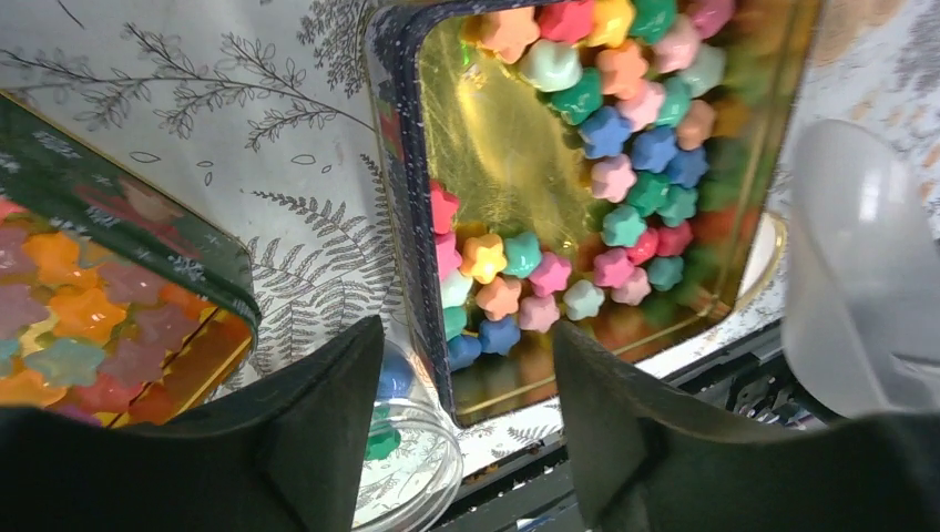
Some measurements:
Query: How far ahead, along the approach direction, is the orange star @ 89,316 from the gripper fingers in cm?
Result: 1.3 centimeters.
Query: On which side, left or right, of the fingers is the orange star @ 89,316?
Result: Left.
